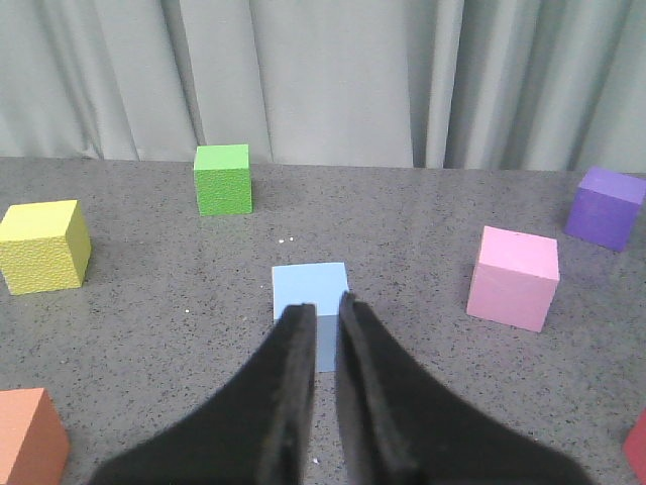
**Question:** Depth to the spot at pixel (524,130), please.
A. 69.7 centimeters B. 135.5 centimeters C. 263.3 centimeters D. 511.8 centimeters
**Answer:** A. 69.7 centimeters

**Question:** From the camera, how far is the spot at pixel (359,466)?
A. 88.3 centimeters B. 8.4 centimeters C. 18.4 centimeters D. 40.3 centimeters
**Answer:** B. 8.4 centimeters

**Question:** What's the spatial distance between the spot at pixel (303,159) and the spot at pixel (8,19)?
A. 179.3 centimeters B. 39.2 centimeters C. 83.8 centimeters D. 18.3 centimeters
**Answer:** B. 39.2 centimeters

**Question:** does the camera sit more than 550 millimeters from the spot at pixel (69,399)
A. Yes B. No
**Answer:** B. No

